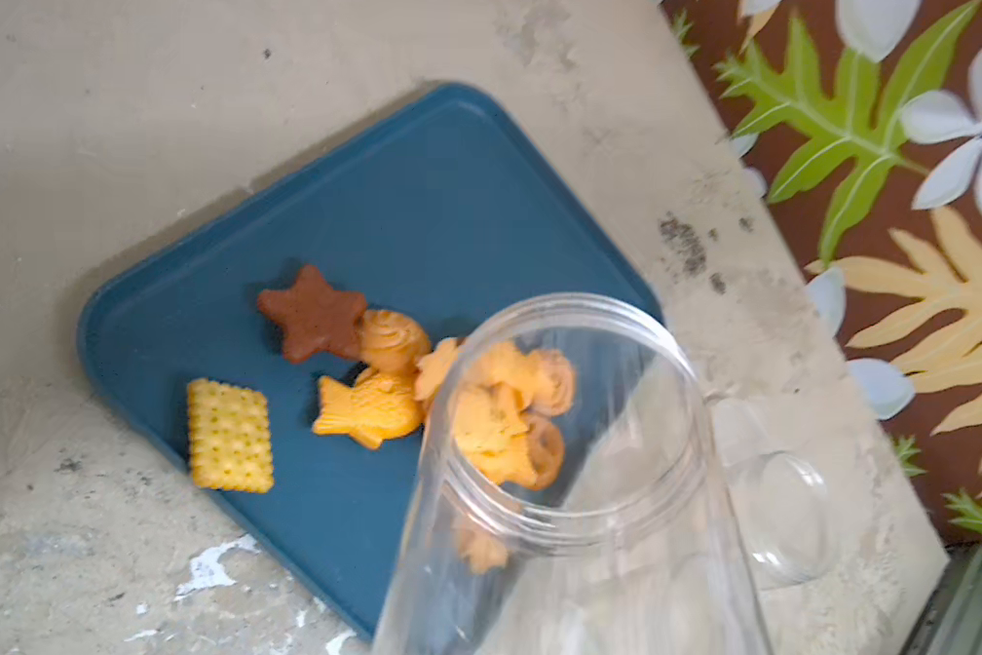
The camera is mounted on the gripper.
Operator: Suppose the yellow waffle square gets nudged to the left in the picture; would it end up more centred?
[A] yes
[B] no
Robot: B
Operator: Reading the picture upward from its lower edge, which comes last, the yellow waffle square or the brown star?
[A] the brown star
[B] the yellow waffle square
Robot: A
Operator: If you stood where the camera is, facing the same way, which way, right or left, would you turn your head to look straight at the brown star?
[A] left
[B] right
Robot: A
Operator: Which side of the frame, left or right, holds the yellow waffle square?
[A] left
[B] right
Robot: A
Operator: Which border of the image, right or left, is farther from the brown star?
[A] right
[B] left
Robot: A
